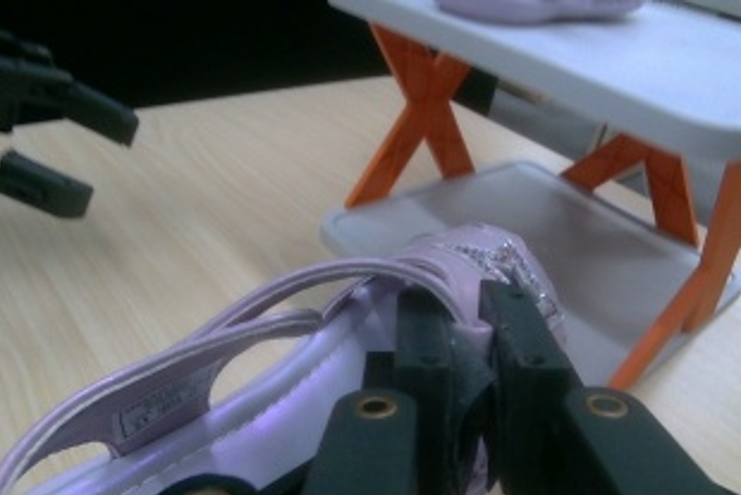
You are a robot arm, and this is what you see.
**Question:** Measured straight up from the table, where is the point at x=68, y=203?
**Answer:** about 67 millimetres

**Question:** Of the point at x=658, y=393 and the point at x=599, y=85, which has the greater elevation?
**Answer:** the point at x=599, y=85

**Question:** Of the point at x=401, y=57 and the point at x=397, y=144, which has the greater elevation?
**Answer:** the point at x=401, y=57

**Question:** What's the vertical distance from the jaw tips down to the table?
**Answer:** about 147 millimetres

